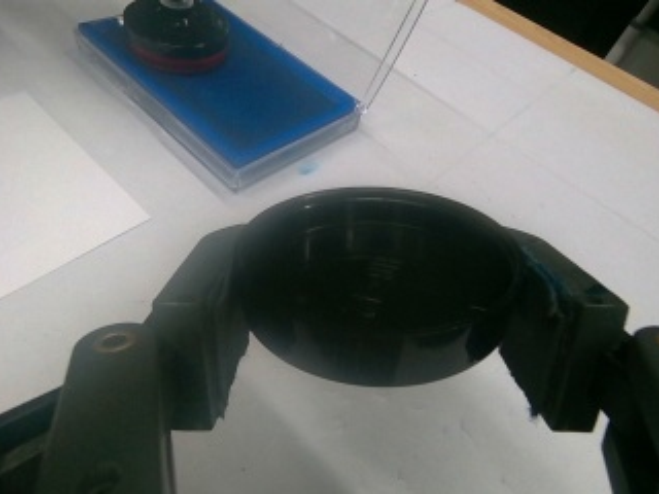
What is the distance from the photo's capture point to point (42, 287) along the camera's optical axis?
0.522ft

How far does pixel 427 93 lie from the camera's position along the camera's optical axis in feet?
0.948

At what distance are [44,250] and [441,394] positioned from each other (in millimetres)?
158

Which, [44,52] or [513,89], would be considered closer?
[44,52]

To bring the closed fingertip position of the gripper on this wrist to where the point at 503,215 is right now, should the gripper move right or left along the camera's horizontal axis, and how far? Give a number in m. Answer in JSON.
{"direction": "right", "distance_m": 0.081}

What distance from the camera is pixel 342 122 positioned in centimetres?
23.4

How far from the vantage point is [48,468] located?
1.80 inches

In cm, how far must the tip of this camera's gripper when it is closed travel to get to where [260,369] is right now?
6.6

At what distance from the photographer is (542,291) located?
79 mm

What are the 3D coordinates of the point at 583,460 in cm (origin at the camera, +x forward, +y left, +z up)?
(15.7, -9.0, -7.6)

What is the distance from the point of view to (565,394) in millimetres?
74

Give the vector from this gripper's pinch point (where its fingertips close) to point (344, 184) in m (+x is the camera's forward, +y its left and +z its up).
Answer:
(0.109, 0.002, 0.037)

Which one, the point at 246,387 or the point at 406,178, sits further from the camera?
the point at 406,178

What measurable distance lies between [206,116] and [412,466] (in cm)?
17.2

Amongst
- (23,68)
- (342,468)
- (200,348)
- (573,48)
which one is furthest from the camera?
(573,48)

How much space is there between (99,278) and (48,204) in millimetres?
44

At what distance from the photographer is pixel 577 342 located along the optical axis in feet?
0.233

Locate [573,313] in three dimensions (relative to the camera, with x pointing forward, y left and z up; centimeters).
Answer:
(7.1, -3.9, -1.1)

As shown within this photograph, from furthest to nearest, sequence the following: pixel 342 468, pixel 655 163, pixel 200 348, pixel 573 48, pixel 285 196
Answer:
pixel 573 48 > pixel 655 163 > pixel 285 196 > pixel 342 468 > pixel 200 348

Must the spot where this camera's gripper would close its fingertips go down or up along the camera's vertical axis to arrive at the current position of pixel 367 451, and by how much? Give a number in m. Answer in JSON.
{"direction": "down", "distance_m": 0.060}

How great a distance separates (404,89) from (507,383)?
7.65 inches

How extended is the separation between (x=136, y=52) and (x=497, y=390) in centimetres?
23.1

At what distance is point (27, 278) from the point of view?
0.160 metres

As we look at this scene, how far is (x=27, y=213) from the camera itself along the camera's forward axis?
177 mm

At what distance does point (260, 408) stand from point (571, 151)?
247 mm

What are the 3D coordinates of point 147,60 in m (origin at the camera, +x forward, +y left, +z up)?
(0.226, 0.092, 0.094)

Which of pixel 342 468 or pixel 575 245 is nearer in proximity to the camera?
pixel 342 468
